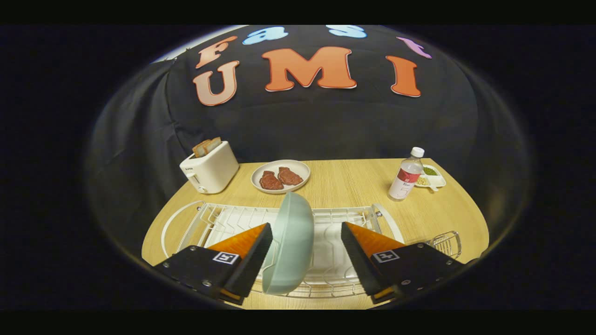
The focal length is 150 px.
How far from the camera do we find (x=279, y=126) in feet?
1.87

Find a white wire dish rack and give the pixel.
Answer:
(335,218)

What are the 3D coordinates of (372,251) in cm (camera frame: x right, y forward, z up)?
(4.9, 8.4, -6.1)

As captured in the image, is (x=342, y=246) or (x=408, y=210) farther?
(x=408, y=210)

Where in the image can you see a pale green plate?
(291, 242)

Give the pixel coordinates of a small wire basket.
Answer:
[446,242]

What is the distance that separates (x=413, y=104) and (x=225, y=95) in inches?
30.21

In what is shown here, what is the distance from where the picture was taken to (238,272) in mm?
62

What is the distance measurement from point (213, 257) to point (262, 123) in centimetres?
59.1

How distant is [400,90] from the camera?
15.52 inches

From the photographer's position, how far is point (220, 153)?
1.581 feet

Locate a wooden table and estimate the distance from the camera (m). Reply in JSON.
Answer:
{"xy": [354, 185], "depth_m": 0.450}

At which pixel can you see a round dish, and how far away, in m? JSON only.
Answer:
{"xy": [281, 176], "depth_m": 0.510}

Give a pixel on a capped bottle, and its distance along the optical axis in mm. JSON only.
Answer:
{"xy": [406, 175], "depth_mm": 299}

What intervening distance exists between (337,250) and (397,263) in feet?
0.79

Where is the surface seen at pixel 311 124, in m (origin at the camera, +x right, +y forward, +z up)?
(0.036, 0.547, 0.213)

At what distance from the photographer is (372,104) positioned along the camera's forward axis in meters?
0.46

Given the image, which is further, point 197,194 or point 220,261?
point 197,194

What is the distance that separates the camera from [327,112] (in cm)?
50.8

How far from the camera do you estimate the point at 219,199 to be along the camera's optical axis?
0.46m

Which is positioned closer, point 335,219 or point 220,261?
point 220,261

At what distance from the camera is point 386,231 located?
291mm

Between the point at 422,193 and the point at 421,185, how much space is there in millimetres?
33
